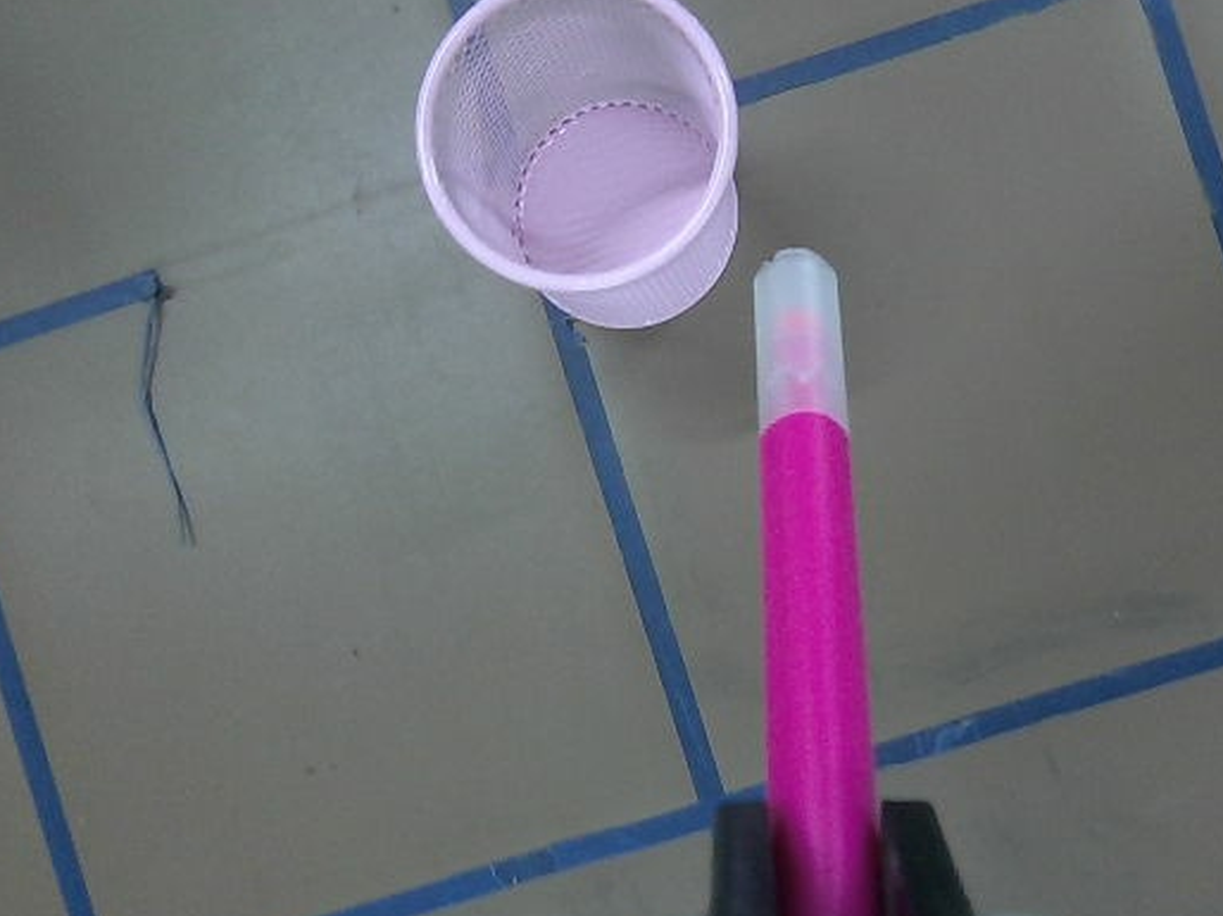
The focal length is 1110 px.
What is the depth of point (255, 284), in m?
0.411
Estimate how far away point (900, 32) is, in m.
0.402
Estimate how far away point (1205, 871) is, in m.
0.394
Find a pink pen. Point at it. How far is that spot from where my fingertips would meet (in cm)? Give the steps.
Where the fingertips would meet: at (823, 874), depth: about 16.0 cm
Pink pen: at (824, 814), depth: about 15.2 cm
Forward = object depth - fingertip depth = 15.2 - 16.0 = -0.8 cm
Right of the fingertips: about 0.0 cm
Down from the fingertips: about -1.1 cm
Total distance = sqrt(forward^2 + right^2 + down^2) = sqrt((-0.8)^2 + 0.0^2 + (-1.1)^2) = 1.4 cm
